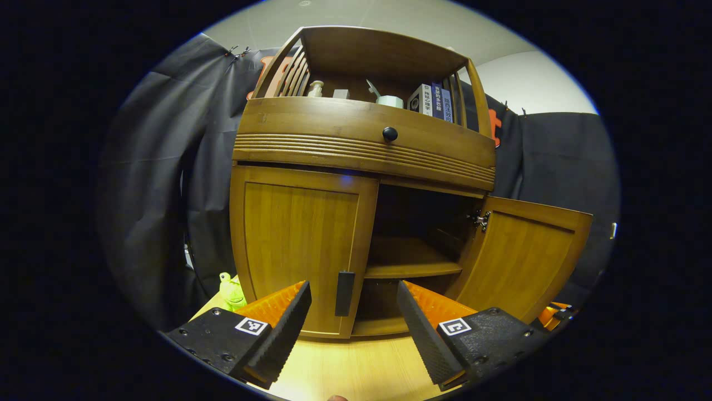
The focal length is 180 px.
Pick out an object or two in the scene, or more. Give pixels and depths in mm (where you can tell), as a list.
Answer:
- small green toy (230, 291): 393 mm
- shoe cabinet (361, 150): 287 mm
- pale wooden tabletop (356, 361)
- inner shelf (411, 262): 426 mm

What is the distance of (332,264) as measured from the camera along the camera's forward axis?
322mm

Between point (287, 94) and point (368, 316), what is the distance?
0.87 metres

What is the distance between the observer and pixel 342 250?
0.32 meters

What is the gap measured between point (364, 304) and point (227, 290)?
0.47 meters

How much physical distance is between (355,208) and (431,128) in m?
0.23

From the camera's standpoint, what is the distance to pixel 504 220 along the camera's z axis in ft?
0.94

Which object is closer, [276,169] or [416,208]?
[276,169]

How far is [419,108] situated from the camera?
464mm

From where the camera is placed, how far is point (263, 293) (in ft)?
1.03

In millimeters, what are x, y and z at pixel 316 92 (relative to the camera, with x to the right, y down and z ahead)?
(-123, -398, 456)

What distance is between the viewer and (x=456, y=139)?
30.6 centimetres

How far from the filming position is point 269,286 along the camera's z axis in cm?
31.3

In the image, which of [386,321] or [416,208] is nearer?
[386,321]

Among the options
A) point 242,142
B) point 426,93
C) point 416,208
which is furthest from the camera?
point 416,208

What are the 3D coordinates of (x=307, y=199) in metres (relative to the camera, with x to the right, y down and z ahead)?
(-0.082, -0.006, 0.294)

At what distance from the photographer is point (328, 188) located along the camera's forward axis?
0.29 m

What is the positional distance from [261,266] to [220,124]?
2.321 ft
